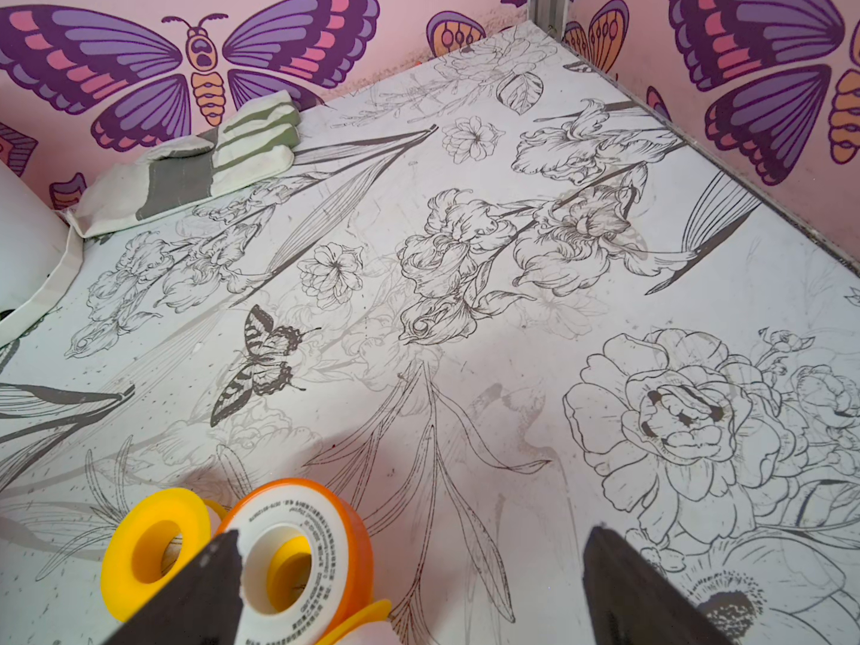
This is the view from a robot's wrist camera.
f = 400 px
Looking at this image, if the gripper moves 20 centimetres forward, will the fingertips travel beyond the sealing tape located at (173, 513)?
Yes.
Are the robot's fingers to the right of the sealing tape?
Yes.
